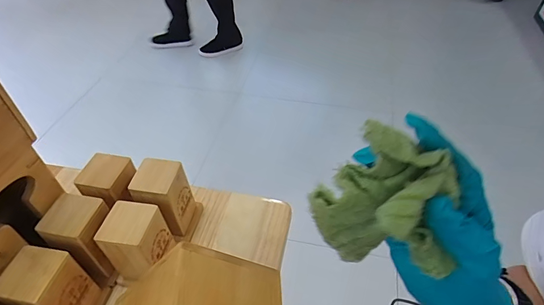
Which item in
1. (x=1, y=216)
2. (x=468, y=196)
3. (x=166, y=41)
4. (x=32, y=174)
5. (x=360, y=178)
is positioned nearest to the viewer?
(x=360, y=178)

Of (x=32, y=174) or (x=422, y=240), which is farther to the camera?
(x=32, y=174)

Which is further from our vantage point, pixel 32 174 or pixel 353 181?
pixel 32 174

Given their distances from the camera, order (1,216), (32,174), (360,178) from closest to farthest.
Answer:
1. (360,178)
2. (32,174)
3. (1,216)

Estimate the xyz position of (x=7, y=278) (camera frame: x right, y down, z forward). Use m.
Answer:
(-0.209, 0.100, 0.288)

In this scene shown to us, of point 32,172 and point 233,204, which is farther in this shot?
point 233,204

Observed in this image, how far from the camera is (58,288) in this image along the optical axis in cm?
29.7

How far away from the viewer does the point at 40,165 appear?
32.9 centimetres

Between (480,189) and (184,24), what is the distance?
7.001ft

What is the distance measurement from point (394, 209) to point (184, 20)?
214.3 cm

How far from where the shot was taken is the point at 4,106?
0.277 metres

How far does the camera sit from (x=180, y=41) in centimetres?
213.1

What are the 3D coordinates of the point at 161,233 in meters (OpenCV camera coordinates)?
(-0.107, 0.079, 0.346)

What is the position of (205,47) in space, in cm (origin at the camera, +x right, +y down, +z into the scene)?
(-41.3, -65.4, 218.6)

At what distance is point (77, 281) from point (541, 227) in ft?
1.484

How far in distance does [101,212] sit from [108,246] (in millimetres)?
41

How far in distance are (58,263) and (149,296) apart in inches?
4.34

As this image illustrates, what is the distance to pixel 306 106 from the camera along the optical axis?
5.926 ft

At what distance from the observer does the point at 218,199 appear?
43.6 cm

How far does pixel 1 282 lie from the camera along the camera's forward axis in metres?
0.285

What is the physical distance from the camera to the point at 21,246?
0.314m

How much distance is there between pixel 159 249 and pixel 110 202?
2.73 inches

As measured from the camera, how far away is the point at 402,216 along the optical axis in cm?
17.5
